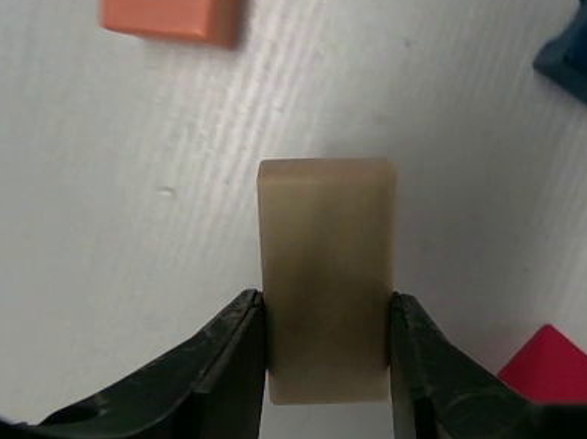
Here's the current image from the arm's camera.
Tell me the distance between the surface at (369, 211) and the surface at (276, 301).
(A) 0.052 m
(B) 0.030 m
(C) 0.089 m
(B)
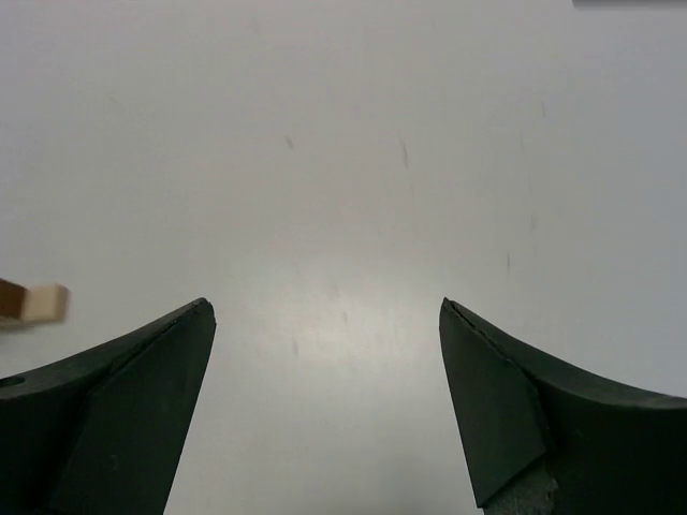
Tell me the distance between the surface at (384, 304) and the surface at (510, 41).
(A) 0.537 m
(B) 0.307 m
(B)
